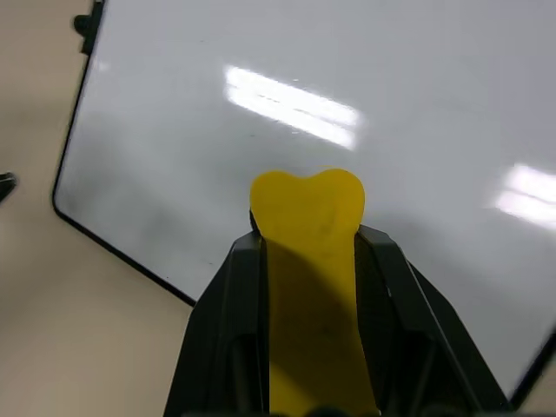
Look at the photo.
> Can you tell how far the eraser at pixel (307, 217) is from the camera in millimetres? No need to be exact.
about 93 mm
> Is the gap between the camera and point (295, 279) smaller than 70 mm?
no
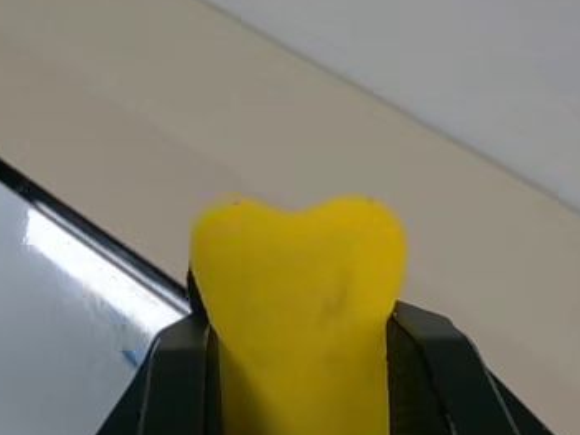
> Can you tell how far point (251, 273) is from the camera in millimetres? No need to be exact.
about 92 mm
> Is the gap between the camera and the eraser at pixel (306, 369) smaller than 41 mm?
no
